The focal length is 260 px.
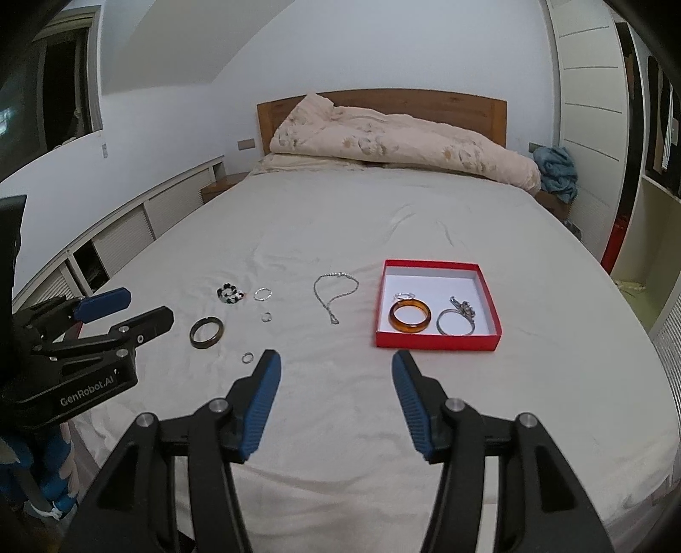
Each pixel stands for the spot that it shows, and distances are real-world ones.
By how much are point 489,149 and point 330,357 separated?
142.1cm

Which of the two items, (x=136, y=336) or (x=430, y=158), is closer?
(x=136, y=336)

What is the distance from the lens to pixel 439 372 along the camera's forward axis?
1.149 ft

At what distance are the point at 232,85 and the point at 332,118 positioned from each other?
971 millimetres

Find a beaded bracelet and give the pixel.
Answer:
(231, 295)

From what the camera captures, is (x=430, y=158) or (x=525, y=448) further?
(x=430, y=158)

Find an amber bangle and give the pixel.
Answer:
[411,321]

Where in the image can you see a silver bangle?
(456, 322)

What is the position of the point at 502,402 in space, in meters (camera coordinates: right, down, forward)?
(0.235, 0.164, 0.289)

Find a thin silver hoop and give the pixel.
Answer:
(263, 294)

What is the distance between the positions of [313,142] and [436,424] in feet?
5.291

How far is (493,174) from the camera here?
1140mm

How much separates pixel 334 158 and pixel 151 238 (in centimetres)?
131.5

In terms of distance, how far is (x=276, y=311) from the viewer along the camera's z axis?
494mm

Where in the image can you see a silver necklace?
(334, 294)

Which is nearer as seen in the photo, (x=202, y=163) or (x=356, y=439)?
(x=356, y=439)

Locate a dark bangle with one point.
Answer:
(207, 333)

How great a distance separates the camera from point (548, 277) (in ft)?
1.626

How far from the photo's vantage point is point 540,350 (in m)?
0.342

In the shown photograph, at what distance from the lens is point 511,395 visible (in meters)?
0.293

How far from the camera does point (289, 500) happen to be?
0.224m

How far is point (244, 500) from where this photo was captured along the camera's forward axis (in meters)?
0.219

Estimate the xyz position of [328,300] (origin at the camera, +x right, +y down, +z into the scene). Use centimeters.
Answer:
(-1.6, 2.8, 50.7)
